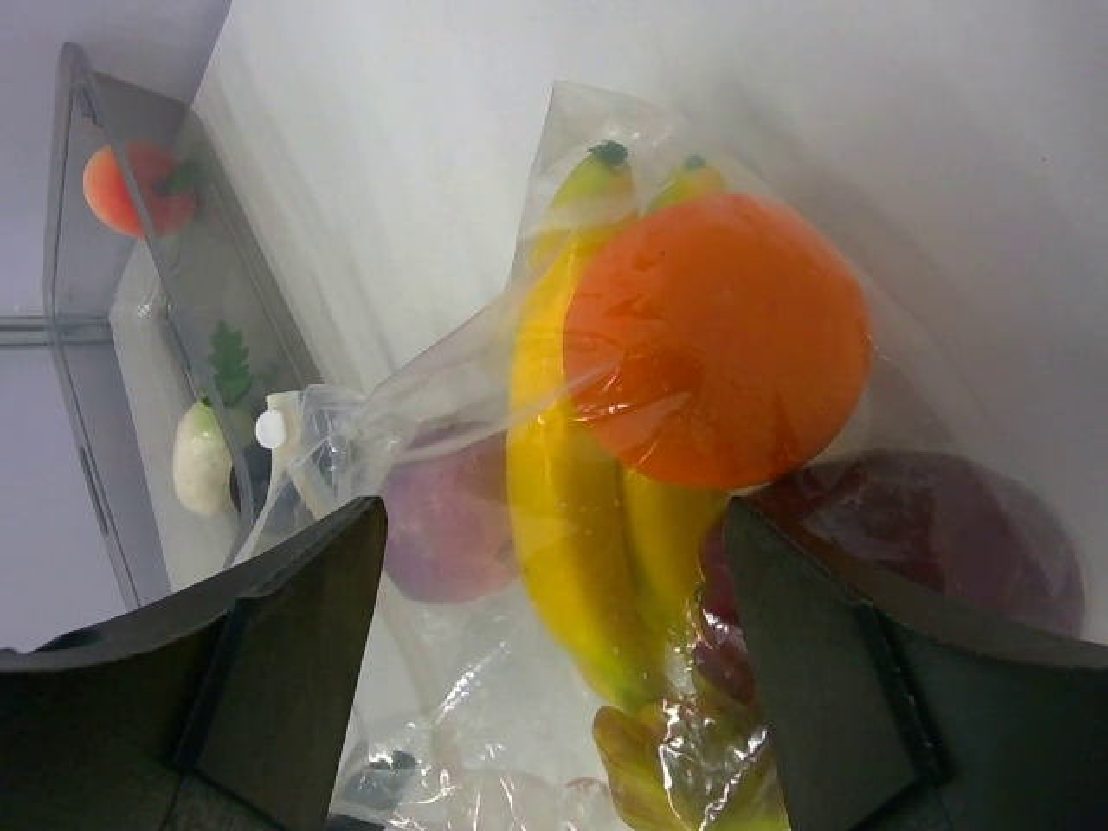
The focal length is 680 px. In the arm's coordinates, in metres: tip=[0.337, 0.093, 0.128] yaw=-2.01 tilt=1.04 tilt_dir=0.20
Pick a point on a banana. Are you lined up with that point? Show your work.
Banana: pixel (670, 523)
Going straight down, the gripper lands at: (799, 453)
Offset right in the picture ≈ 0.008 m, ignoring height (the point only appears left of the landing spot because of the viewpoint)
Offset up in the picture ≈ -0.007 m
Picture right, in the arm's axes = (cos(yaw), sin(yaw)) = (cos(-2.01), sin(-2.01)) = (-0.425, -0.905)
Picture up, in the arm's axes = (-sin(yaw), cos(yaw)) = (0.905, -0.425)
Move = offset right * picture right + offset up * picture up = 0.008 * (-0.425, -0.905) + (-0.007) * (0.905, -0.425) = (-0.010, -0.004) m
Target = tip + move = (0.337, 0.093) + (-0.010, -0.004) = (0.327, 0.089) m
Length of the move = sqrt((-0.010)^2 + (-0.004)^2) = 0.011 m
Lined up (within 0.02 m)? 0.011 < 0.02, so yes
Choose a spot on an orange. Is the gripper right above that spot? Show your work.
Orange: pixel (717, 336)
Going straight down, the gripper lands at: (799, 453)
Offset right in the picture ≈ 0.017 m, ignoring height (the point only appears left of the landing spot because of the viewpoint)
Offset up in the picture ≈ 0.038 m
Picture right, in the arm's axes = (cos(yaw), sin(yaw)) = (cos(-2.01), sin(-2.01)) = (-0.425, -0.905)
Picture up, in the arm's axes = (-sin(yaw), cos(yaw)) = (0.905, -0.425)
Move = offset right * picture right + offset up * picture up = 0.017 * (-0.425, -0.905) + 0.038 * (0.905, -0.425) = (0.027, -0.032) m
Target = tip + move = (0.337, 0.093) + (0.027, -0.032) = (0.364, 0.061) m
Length of the move = sqrt(0.027^2 + (-0.032)^2) = 0.042 m
Lined up (within 0.02 m)? 0.042 >= 0.02, so no
